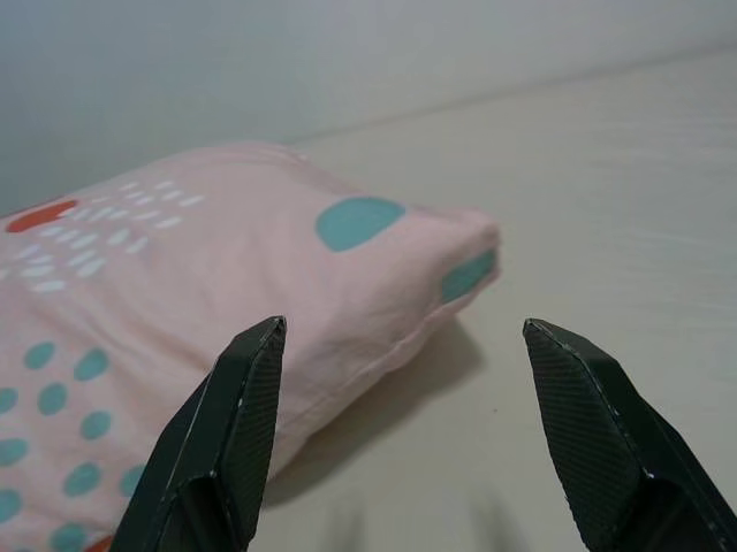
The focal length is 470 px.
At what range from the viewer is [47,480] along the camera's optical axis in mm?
173

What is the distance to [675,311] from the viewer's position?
33.6 centimetres

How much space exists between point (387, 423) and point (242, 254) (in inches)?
5.49

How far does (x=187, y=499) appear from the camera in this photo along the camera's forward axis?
65 millimetres

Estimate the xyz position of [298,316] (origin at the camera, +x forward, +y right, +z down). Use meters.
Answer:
(0.198, -0.029, 0.020)

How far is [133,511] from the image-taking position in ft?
0.202

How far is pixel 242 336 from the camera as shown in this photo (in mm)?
98

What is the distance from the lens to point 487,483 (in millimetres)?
246

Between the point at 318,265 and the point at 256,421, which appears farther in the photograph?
the point at 318,265

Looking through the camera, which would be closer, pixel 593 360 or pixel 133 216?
pixel 593 360

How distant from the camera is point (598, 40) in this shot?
83.5 cm

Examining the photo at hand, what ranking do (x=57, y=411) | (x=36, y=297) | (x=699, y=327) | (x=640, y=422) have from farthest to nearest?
(x=699, y=327) → (x=36, y=297) → (x=57, y=411) → (x=640, y=422)

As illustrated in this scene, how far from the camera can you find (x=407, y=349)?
0.661ft

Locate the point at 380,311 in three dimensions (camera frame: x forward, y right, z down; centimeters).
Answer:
(19.7, 0.6, 1.7)

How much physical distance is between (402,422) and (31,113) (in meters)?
0.921

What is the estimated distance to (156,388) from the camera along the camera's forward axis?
0.186 meters

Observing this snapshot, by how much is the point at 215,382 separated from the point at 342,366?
0.362 feet

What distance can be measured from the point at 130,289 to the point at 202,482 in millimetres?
182

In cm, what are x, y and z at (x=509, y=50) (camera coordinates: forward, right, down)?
(83.4, 25.6, -39.5)

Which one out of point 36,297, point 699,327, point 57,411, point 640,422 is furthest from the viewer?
point 699,327

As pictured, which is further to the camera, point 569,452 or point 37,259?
point 37,259

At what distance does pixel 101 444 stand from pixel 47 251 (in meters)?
0.142

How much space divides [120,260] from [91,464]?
0.351ft
